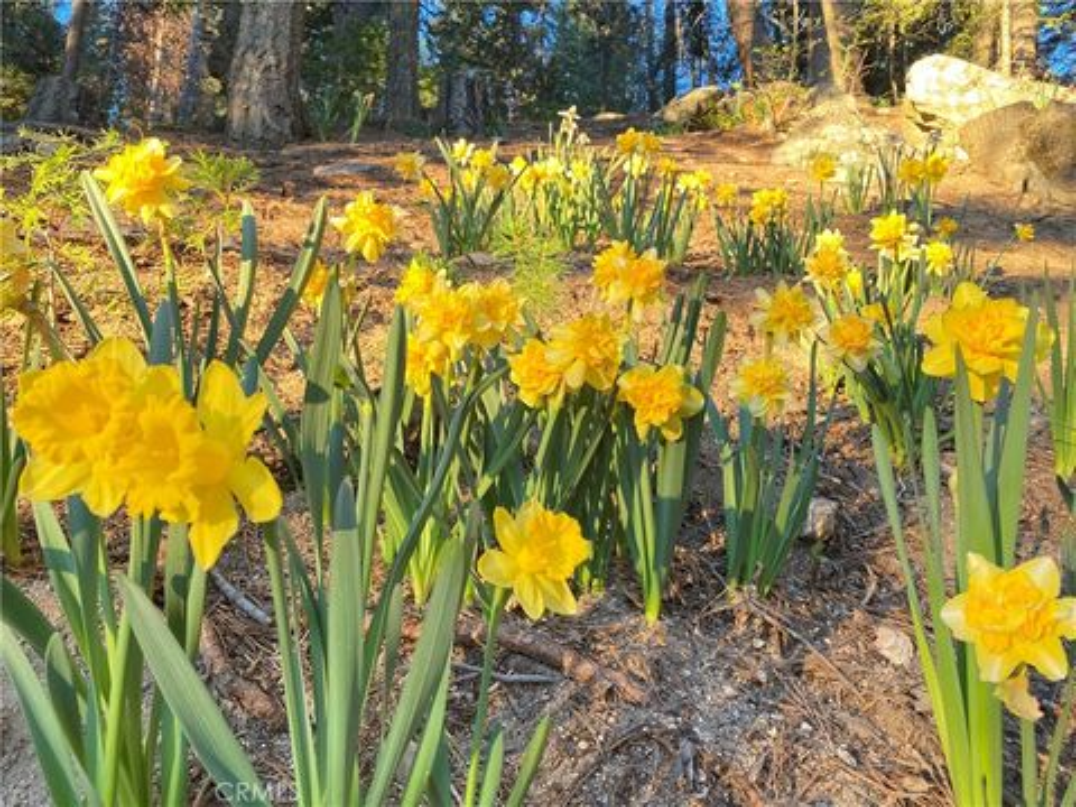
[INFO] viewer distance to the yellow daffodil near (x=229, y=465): 62.3 centimetres
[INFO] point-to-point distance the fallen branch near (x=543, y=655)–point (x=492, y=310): 30.3 centimetres
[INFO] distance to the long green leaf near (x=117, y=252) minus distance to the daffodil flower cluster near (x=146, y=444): 23.1 centimetres
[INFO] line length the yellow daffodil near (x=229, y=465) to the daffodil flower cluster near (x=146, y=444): 4.5 centimetres
